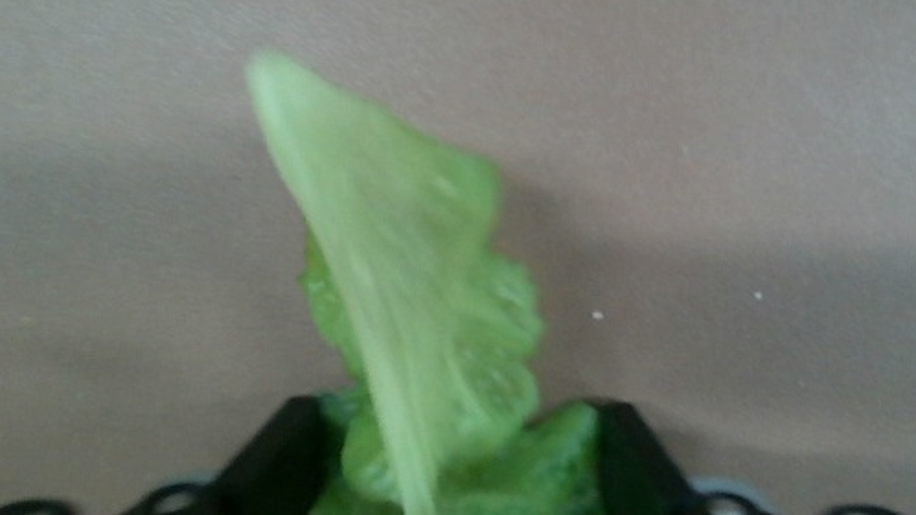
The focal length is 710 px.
> fingertips—the leaf @ (418, 331) distance?
0.057 m
